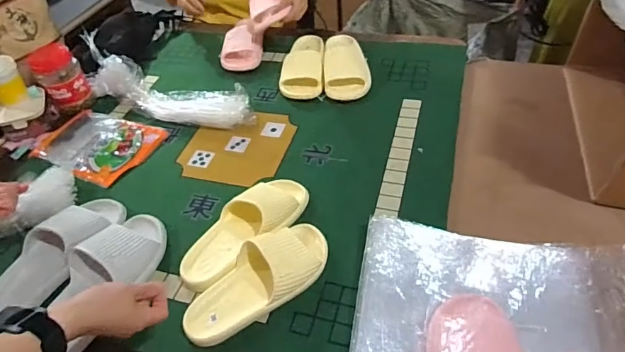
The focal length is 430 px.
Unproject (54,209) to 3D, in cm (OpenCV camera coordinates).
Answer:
(-45.5, 5.8, 75.8)

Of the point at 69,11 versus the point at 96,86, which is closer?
the point at 96,86

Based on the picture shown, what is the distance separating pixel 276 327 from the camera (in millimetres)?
600

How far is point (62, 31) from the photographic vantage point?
1051 mm

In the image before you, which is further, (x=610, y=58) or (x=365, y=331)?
(x=610, y=58)

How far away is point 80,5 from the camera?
115.0cm

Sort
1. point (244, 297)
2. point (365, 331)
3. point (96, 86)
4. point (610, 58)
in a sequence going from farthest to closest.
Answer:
point (96, 86) → point (610, 58) → point (244, 297) → point (365, 331)

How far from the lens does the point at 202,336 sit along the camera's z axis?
1.909 feet

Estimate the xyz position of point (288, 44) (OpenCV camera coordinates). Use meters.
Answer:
(-0.063, -0.336, 1.098)

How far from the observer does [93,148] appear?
879mm

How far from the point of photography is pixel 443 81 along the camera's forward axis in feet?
2.995

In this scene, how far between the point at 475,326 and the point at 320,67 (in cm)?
63.8

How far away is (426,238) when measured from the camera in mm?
646

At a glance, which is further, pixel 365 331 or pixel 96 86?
pixel 96 86

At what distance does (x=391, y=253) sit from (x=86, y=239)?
0.467 metres

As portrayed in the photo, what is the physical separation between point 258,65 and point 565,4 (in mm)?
734

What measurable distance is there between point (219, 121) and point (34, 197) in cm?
35.9

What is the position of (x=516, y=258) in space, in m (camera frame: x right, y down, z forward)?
(0.294, 0.119, 0.616)

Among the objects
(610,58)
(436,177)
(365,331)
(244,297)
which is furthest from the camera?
(610,58)

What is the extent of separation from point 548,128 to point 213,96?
2.192ft

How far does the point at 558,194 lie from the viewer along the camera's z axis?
72.0 centimetres

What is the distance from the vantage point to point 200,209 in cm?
76.3

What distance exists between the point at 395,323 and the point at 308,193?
0.874 feet
